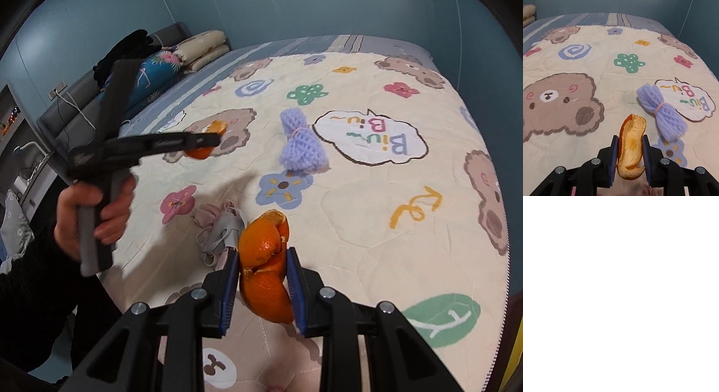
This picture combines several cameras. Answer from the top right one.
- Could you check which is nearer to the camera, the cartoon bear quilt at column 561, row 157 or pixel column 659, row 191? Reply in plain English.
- Pixel column 659, row 191.
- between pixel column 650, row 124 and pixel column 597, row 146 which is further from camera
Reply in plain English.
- Pixel column 650, row 124 is more distant.
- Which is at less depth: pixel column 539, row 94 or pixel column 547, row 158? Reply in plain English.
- Pixel column 547, row 158 sits closer.
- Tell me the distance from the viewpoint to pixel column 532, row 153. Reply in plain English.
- 6.1in from the camera.
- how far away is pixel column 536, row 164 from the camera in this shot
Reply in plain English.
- It's about 5.6in away.
